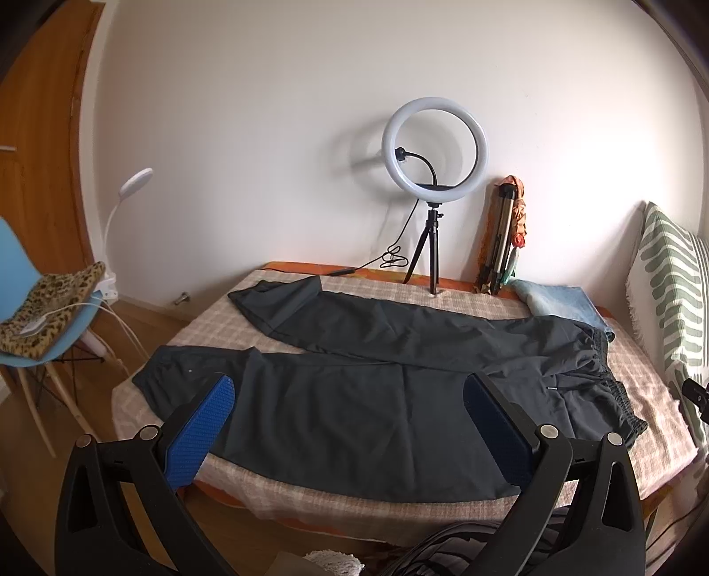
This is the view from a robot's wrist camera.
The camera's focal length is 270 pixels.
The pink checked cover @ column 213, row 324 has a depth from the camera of 53.2 cm.
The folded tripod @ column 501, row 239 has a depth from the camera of 60.6 cm.
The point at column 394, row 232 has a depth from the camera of 74.1 cm.
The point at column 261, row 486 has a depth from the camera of 25.5 cm.
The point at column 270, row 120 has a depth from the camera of 65.6 cm.
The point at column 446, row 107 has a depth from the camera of 46.1 cm.
